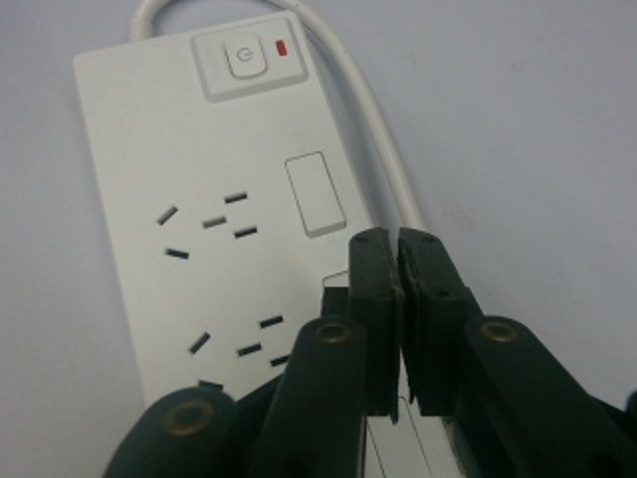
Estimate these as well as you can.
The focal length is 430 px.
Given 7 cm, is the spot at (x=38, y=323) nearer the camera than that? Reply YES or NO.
NO
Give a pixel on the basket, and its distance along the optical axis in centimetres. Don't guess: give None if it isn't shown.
None
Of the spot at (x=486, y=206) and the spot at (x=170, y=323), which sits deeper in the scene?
spot at (x=486, y=206)
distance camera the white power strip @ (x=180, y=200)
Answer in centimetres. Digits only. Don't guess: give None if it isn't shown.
15.0
